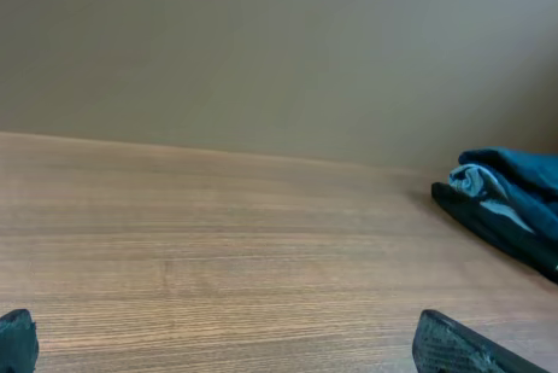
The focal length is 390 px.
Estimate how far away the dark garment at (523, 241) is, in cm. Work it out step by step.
Actual size: about 3.9 cm
Opposite edges: (514, 257), (529, 232)
Apparent size = sqrt((529 - 514)^2 + (257 - 232)^2) = 29 px
Distance = focal length * actual size / apparent size = 390 * 3.9 / 29 = 52.4 cm
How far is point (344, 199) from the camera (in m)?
0.59
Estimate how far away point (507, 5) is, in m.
0.64
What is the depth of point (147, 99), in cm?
58.5
